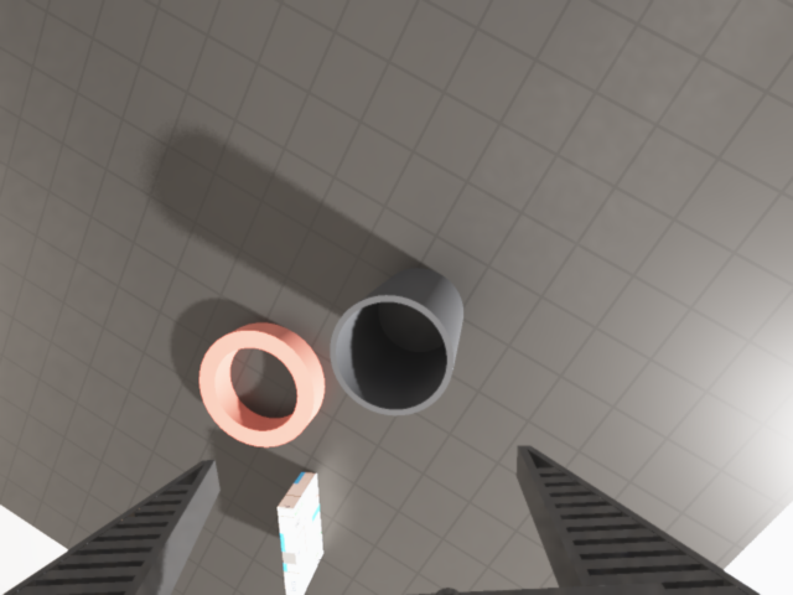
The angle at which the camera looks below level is 73°.
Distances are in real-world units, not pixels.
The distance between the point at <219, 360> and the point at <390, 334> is 6 inches.
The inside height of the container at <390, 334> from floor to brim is 4 inches.
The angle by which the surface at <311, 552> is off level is 90°.
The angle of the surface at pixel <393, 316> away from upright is 90°.
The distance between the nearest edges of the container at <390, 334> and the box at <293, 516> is 6 inches.
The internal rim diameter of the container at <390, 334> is 3 inches.
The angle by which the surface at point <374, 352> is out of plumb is 1°.
